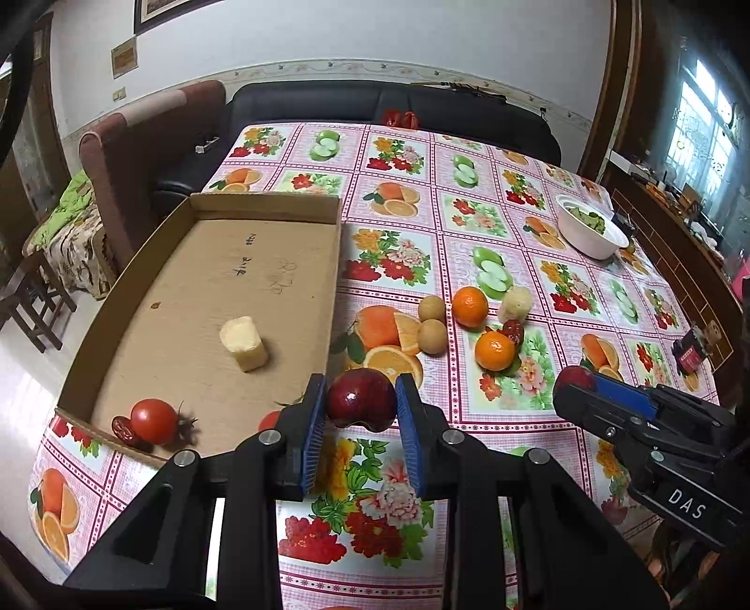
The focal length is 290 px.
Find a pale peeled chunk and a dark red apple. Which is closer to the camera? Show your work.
Pale peeled chunk: pixel (238, 335), depth ≈ 19.4 cm
Dark red apple: pixel (360, 397), depth ≈ 10.9 cm
Comparison: 10.9 < 19.4
Closer to the camera: dark red apple
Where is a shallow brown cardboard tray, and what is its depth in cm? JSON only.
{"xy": [225, 257], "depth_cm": 28.7}
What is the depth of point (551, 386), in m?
0.21
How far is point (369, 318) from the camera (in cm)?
25.6
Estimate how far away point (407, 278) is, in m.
0.29
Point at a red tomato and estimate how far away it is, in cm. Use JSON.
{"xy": [152, 415], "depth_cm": 14.3}
